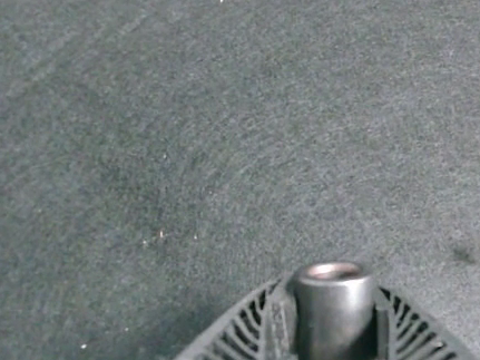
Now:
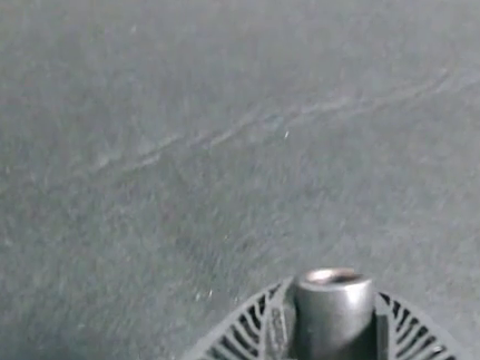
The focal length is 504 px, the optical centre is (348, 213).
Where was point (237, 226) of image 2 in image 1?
[178, 138]
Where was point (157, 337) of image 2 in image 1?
[100, 305]
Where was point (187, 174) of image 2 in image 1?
[95, 82]
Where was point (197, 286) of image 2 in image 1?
[142, 230]
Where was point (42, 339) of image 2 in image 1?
out of view
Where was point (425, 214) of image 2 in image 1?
[432, 68]
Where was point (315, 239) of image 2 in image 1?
[288, 133]
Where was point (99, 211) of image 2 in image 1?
out of view
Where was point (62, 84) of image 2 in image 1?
out of view
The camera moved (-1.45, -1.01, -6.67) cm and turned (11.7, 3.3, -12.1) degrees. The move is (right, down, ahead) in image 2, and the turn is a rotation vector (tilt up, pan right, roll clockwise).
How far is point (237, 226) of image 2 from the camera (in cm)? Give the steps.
Match in image 1: (178, 138)
Lens distortion: small
Without the rotation = (178, 138) rotated by (-11.7, -3.3, 12.1) degrees = (157, 203)
Parallax in x = 157 - 237 = -80 px
Pixels from centre = 157 - 348 = -191 px
Depth = (focal length * move right - pixels from centre * move ahead) / parallax = (504 * (-1.45) - (-191) * (-6.67)) / (-80) = (-730.8 - 1273.97) / (-80) = -2004.77 / (-80) = 25.1 cm
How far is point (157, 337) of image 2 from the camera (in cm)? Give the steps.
Match in image 1: (100, 305)
Lens distortion: small
Without the rotation = (100, 305) rotated by (-11.7, -3.3, 12.1) degrees = (23, 358)
Parallax in x = 23 - 157 = -134 px
Pixels from centre = 23 - 348 = -325 px
Depth = (focal length * move right - pixels from centre * move ahead) / parallax = (504 * (-1.45) - (-325) * (-6.67)) / (-134) = (-730.8 - 2167.75) / (-134) = -2898.55 / (-134) = 21.6 cm
